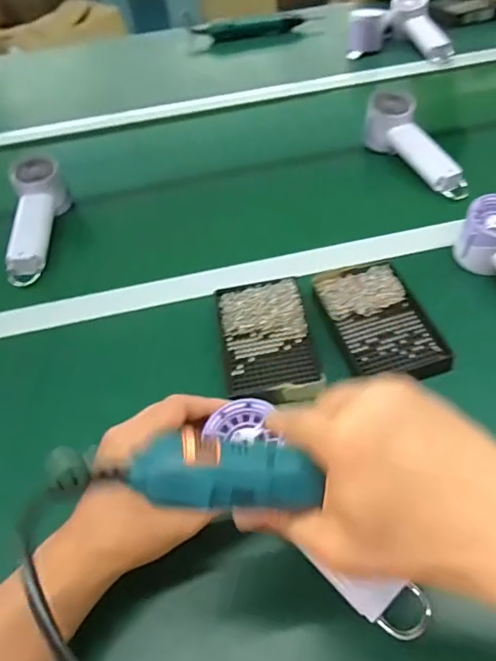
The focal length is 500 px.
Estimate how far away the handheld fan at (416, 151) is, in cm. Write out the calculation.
Endpoints: (381, 89), (458, 200)
Physical span ≈ 18.5 cm
Span in pixels = sqrt((458 - 381)^2 + (200 - 89)^2) = 135 px
Depth = focal length * physical span / span in pixels = 500 * 18.5 / 135 = 68.5 cm
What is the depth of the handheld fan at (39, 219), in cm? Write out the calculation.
Endpoints: (38, 154), (31, 285)
Physical span ≈ 16.6 cm
Span in pixels = sqrt((38 - 31)^2 + (285 - 154)^2) = 131 px
Depth = focal length * physical span / span in pixels = 500 * 16.6 / 131 = 63.4 cm
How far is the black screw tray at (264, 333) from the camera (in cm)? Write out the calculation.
Endpoints: (258, 282), (281, 404)
Physical span ≈ 12.1 cm
Span in pixels = sqrt((281 - 258)^2 + (404 - 282)^2) = 124 px
Depth = focal length * physical span / span in pixels = 500 * 12.1 / 124 = 48.8 cm
